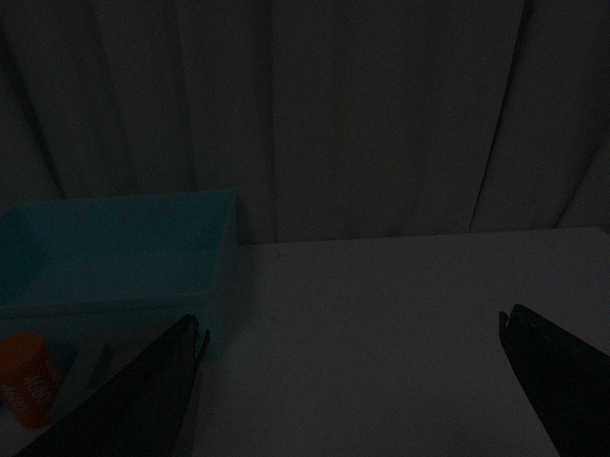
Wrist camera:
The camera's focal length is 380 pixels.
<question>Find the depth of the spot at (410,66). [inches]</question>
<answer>About 19.4 inches.</answer>
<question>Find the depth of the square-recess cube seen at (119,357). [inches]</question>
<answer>About 13.5 inches.</answer>
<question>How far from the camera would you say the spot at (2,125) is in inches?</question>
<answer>About 19.4 inches.</answer>
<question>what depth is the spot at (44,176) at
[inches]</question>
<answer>About 21.6 inches.</answer>
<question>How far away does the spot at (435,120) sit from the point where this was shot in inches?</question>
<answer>About 20.8 inches.</answer>
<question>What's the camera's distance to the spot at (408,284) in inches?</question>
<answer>About 21.1 inches.</answer>
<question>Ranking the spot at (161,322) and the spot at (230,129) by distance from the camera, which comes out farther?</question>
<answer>The spot at (230,129).</answer>
